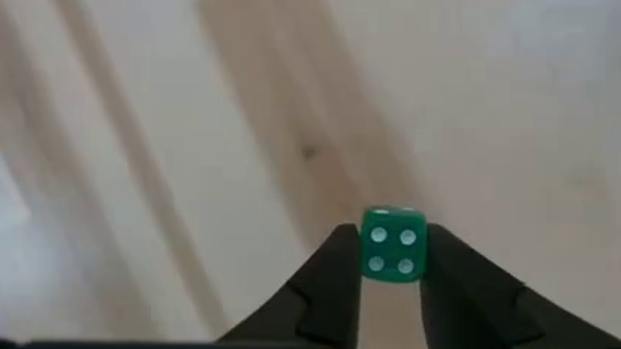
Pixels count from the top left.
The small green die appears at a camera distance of 9 cm.
